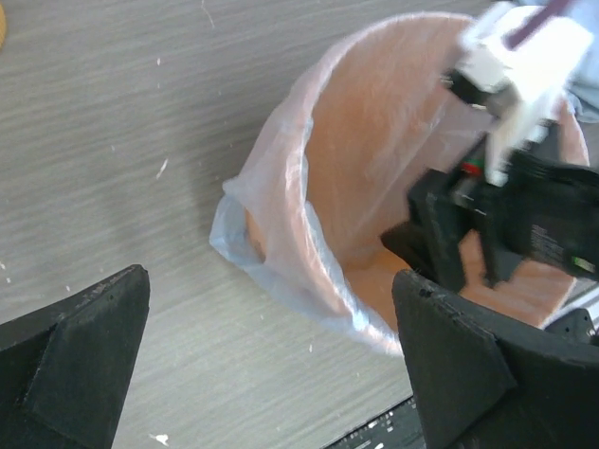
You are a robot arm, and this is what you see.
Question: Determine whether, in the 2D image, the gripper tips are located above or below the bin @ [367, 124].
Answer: Below.

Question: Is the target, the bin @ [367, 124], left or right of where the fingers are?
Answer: Right.

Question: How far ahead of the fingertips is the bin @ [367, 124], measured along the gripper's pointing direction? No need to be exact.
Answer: 22 cm.

